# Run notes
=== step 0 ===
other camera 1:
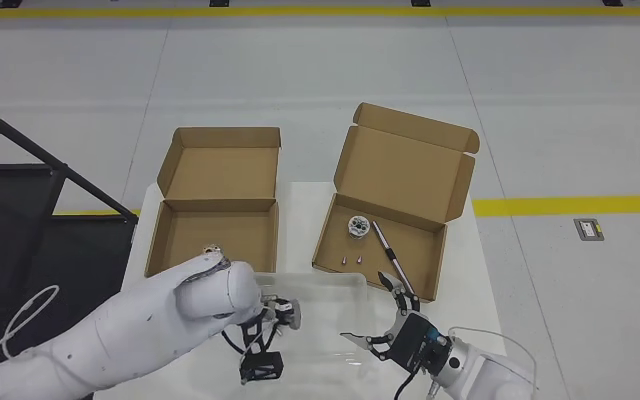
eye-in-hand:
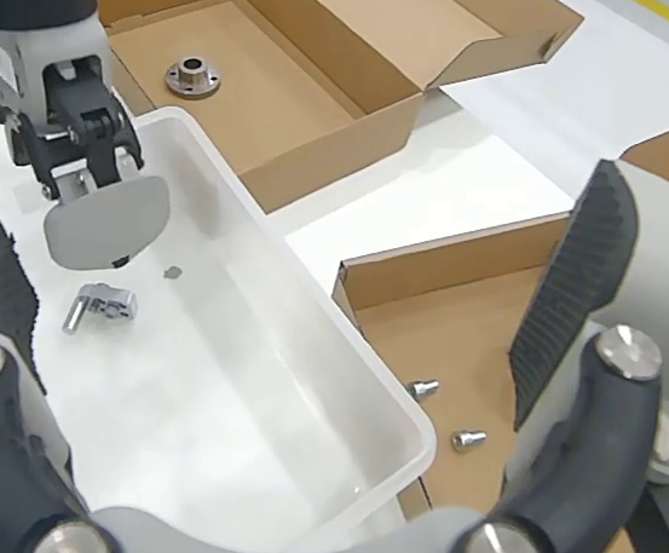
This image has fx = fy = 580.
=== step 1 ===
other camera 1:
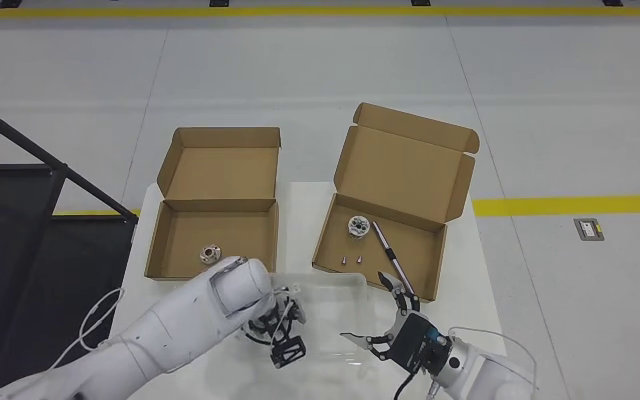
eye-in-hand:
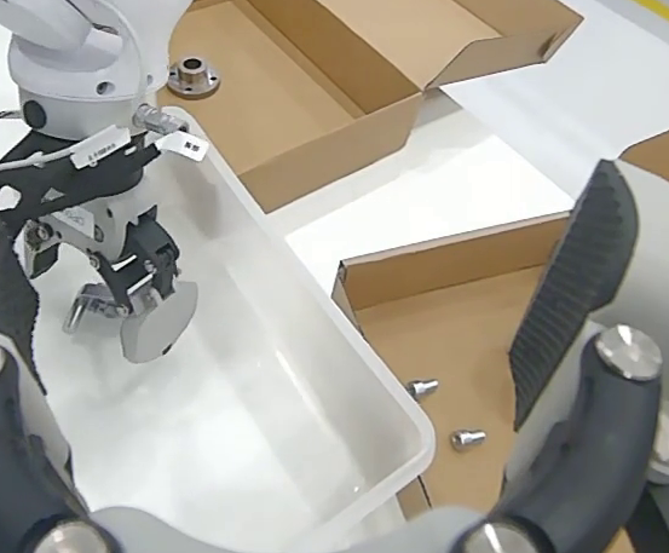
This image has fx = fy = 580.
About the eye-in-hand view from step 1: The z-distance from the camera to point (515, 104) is 146.6 cm.
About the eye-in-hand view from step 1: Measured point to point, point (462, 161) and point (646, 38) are 158.8 cm apart.
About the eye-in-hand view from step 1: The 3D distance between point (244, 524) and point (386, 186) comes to 27.6 cm.
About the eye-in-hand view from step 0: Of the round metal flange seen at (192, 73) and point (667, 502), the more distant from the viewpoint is the round metal flange seen at (192, 73).
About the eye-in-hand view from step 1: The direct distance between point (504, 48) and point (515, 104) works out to 98.4 cm.
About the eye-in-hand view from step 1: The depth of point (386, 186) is 51.6 cm.
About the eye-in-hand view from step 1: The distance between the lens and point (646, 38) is 172.6 cm.
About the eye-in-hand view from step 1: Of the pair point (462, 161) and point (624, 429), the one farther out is point (462, 161).
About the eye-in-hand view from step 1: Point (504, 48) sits 54.9 cm from the camera.
